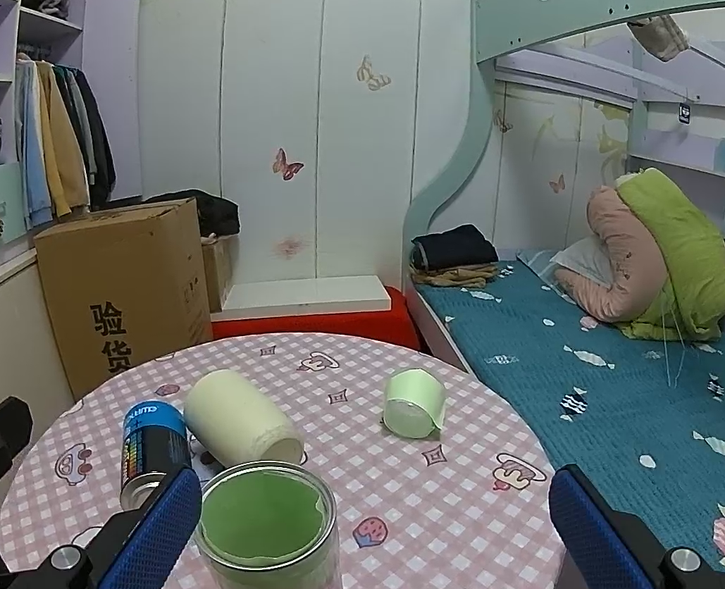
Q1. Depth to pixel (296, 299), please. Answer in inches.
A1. about 65.0 in

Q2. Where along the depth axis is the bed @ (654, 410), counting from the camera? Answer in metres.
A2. about 0.878 m

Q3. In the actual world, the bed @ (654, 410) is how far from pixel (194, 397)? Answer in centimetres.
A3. about 103.3 cm

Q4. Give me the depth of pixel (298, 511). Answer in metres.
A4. about 0.195 m

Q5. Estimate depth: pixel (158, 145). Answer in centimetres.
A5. about 158.6 cm

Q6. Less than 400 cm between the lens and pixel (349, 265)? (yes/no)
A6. yes

